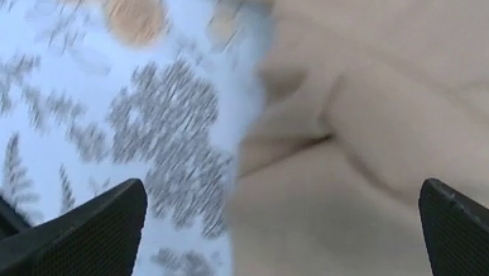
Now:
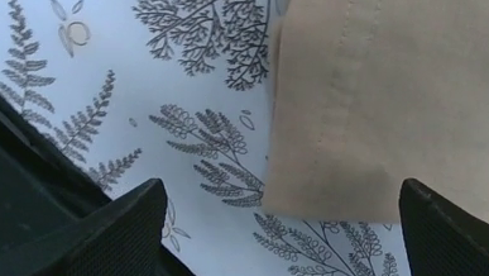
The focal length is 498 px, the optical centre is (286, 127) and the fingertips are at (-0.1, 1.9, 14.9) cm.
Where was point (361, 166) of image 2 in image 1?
out of view
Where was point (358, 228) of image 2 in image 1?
out of view
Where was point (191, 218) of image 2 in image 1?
out of view
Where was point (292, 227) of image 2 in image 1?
out of view
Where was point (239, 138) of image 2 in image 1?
[211, 272]
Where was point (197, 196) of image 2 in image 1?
out of view
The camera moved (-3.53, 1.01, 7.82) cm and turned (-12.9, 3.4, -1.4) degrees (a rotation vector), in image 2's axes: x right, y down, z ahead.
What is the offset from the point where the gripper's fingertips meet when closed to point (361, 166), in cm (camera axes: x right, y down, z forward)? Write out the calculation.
In image 1: out of view, so can't triangulate
Depth: about 16.2 cm
Right of the camera = (x - centre x) * depth / focal length = (361 - 286) * 16.2 / 498 = 2.4 cm
Down from the camera = (y - centre y) * depth / focal length = (166 - 127) * 16.2 / 498 = 1.3 cm
Offset = (right, down, depth) - fingertips = (2.4, 1.3, 16.2) - (-0.1, 1.9, 14.9) = (2.5, -0.6, 1.3) cm
If I closed now, would that point be between the fingertips? maybe
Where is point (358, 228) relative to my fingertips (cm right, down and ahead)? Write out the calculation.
In image 1: out of view, so can't triangulate
Depth: about 17.0 cm
Right of the camera = (x - centre x) * depth / focal length = (358 - 286) * 17.0 / 498 = 2.5 cm
Down from the camera = (y - centre y) * depth / focal length = (228 - 127) * 17.0 / 498 = 3.4 cm
Offset = (right, down, depth) - fingertips = (2.5, 3.4, 17.0) - (-0.1, 1.9, 14.9) = (2.6, 1.5, 2.1) cm
If I closed now, would that point be between the fingertips? no
